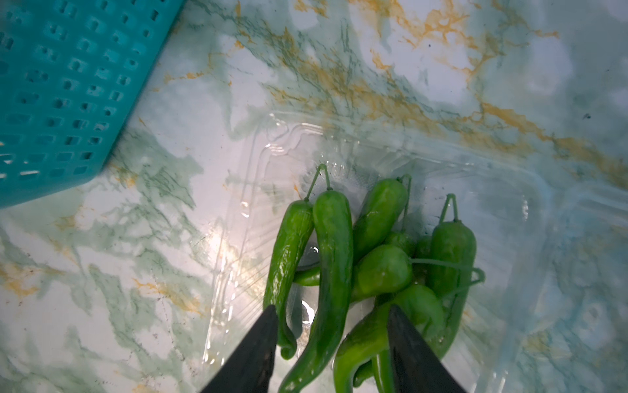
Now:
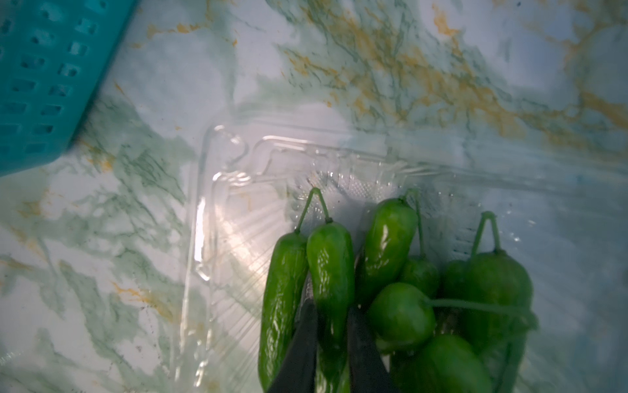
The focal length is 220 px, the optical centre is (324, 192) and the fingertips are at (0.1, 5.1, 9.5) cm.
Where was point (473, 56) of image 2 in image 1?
[402, 83]
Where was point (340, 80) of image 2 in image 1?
[308, 105]
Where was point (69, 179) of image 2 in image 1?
[100, 195]
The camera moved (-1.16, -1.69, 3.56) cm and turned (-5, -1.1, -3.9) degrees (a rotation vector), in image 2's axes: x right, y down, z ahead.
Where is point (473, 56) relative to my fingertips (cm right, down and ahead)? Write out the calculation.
Match in image 1: (402, 83)
Lens distortion: small
Without the rotation = (402, 83) rotated by (5, 1.1, 3.9) degrees = (419, 63)
Parallax in x = 419 − 473 = -54 px
Pixels from centre = 419 − 324 = 95 px
Depth = (focal length × move right − pixels from centre × move ahead) / parallax = (220 × (-1.16) − 95 × 3.56) / (-54) = (-255.2 − 338.2) / (-54) = -593.4 / (-54) = 11.0 cm
Right of the camera ≈ 7.5 cm
Down from the camera ≈ -6.4 cm
From the fingertips = (right, down, depth) − fingertips = (7.5, -6.4, 11.0) − (0.1, 5.1, 9.5) = (7.4, -11.5, 1.5) cm
Would closing now pinch that exact spot? no
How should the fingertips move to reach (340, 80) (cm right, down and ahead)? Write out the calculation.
Match in image 1: (308, 105)
Lens distortion: small
Without the rotation = (308, 105) rotated by (5, 1.1, 3.9) degrees = (319, 81)
Parallax in x = 319 − 340 = -21 px
Pixels from centre = 319 − 324 = -5 px
Depth = (focal length × move right − pixels from centre × move ahead) / parallax = (220 × (-1.16) − (-5) × 3.56) / (-21) = (-255.2 − (-17.8)) / (-21) = -237.4 / (-21) = 11.3 cm
Right of the camera ≈ 0.8 cm
Down from the camera ≈ -5.4 cm
From the fingertips = (right, down, depth) − fingertips = (0.8, -5.4, 11.3) − (0.1, 5.1, 9.5) = (0.7, -10.5, 1.8) cm
Would closing now pinch that exact spot? no
